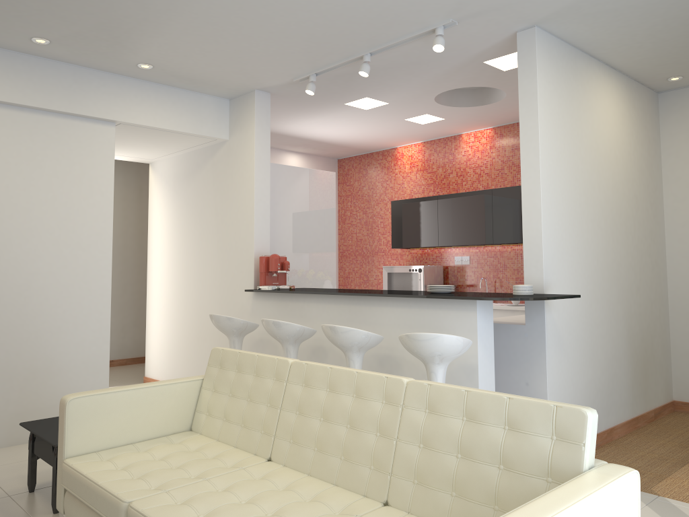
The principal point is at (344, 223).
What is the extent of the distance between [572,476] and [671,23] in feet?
12.4

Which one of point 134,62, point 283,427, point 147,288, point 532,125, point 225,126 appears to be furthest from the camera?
point 147,288

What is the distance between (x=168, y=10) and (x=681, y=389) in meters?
5.74

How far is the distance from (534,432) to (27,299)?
14.2 feet

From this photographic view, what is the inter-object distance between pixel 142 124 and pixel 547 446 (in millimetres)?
4738

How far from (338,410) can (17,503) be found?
89.9 inches

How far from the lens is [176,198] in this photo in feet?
23.0

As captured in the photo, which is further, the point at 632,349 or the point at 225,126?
the point at 225,126

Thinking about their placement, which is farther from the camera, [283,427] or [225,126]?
[225,126]

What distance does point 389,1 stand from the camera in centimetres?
403

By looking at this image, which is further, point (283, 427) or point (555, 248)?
point (555, 248)

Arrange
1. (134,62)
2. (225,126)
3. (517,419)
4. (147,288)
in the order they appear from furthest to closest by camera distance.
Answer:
(147,288) > (225,126) > (134,62) > (517,419)

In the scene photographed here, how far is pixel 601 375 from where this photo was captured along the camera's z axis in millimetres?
4806

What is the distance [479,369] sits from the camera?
391 cm

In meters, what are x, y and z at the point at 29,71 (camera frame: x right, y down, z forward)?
(-2.62, -1.26, 4.95)

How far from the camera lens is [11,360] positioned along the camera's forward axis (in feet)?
15.8

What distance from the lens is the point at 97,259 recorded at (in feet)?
17.5

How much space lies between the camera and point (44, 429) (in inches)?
145

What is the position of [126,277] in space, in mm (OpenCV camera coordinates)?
(-3298, 811, 8997)

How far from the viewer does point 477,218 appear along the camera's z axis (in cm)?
722

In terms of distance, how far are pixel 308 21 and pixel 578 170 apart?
95.2 inches

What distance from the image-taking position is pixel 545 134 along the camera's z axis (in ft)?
14.5

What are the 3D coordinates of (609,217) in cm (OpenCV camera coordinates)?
(227, -5, 510)
